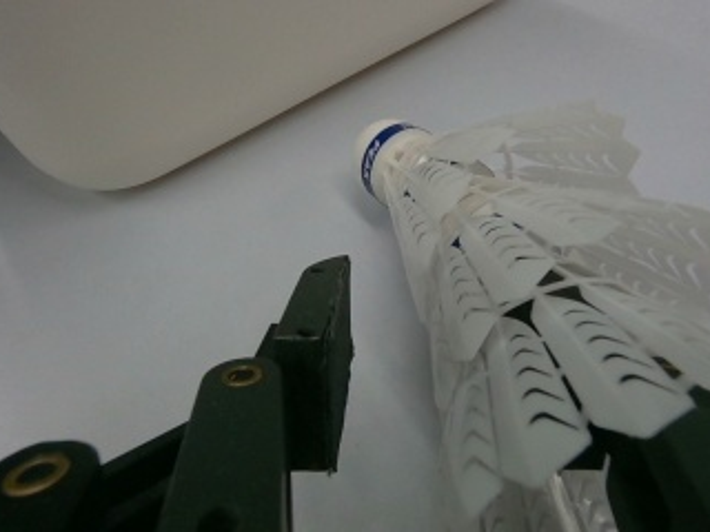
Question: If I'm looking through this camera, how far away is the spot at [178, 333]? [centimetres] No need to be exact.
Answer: roughly 14 centimetres

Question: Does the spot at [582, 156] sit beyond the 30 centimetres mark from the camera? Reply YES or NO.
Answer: NO

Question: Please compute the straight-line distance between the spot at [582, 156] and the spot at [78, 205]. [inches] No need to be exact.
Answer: roughly 7 inches

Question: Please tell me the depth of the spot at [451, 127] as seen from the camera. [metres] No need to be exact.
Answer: roughly 0.18 metres

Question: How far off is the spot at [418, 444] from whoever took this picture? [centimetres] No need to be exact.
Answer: roughly 11 centimetres

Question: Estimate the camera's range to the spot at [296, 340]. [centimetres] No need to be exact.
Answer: roughly 7 centimetres

